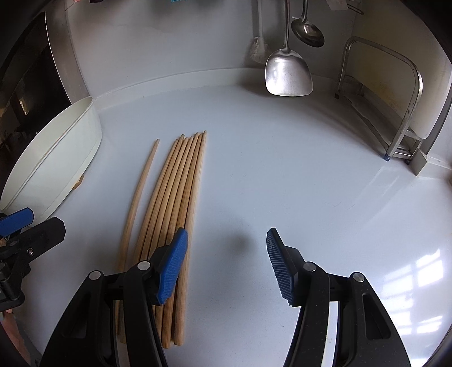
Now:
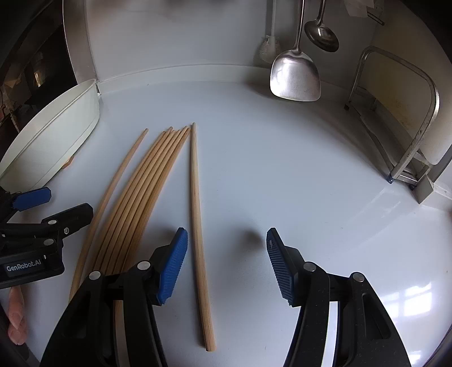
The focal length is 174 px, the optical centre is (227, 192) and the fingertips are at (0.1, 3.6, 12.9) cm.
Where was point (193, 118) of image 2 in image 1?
[200, 125]
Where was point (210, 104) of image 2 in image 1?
[212, 109]
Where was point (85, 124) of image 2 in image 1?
[91, 141]
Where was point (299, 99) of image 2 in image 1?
[293, 94]
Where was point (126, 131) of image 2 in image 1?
[136, 143]
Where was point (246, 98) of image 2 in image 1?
[243, 100]
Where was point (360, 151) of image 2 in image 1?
[355, 136]
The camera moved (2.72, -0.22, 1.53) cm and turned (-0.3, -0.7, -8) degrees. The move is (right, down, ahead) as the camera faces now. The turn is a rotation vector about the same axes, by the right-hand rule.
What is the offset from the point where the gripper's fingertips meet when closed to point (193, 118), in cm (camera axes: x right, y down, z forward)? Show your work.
In image 1: (200, 125)
Lens distortion: too large to triangulate
Estimated depth ~ 22.6 cm
Right of the camera ~ -4.7 cm
Down from the camera ~ -10.5 cm
From the fingertips = (right, down, depth) - fingertips = (-4.7, -10.5, 22.6) - (0.1, 3.6, 12.9) = (-4.8, -14.1, 9.7) cm
If I closed now, would that point be between the fingertips? no
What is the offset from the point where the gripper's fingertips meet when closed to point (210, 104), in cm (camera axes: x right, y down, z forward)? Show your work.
In image 1: (212, 109)
Lens distortion: too large to triangulate
Estimated depth ~ 25.2 cm
Right of the camera ~ -2.7 cm
Down from the camera ~ -14.1 cm
From the fingertips = (right, down, depth) - fingertips = (-2.7, -14.1, 25.2) - (0.1, 3.6, 12.9) = (-2.8, -17.7, 12.3) cm
If I closed now, would that point be between the fingertips? no
